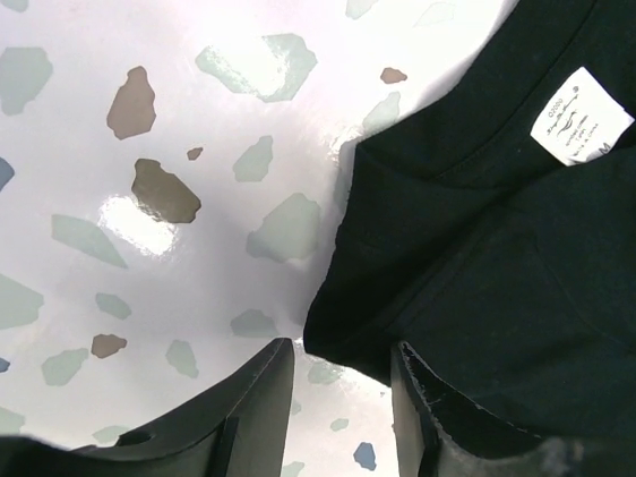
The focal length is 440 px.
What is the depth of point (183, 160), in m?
0.14
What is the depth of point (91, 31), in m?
0.12
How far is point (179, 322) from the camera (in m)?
0.15
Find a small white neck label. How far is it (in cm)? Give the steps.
Pixel: (582, 121)
Edges: (553, 154), (608, 93)
Size in the image = sqrt((608 - 553)**2 + (154 - 93)**2) = 82 px
Physical size ~ 2.9 cm
Depth = focal length * physical size / size in the image = 440 * 2.9 / 82 = 15.6 cm
